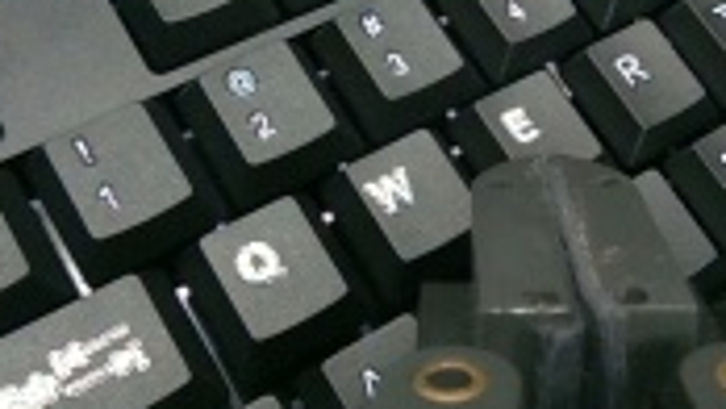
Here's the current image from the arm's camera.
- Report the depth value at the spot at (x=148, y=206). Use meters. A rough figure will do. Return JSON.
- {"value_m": 0.11}
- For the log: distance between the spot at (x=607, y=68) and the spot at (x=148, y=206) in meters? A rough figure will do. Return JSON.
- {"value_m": 0.06}
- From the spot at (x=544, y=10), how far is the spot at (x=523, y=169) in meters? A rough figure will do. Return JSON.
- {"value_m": 0.03}
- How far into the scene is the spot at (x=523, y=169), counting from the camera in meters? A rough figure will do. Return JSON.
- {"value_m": 0.10}
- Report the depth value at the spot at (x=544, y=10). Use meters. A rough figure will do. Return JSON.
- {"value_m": 0.12}
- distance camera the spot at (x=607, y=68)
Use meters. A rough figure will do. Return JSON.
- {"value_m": 0.12}
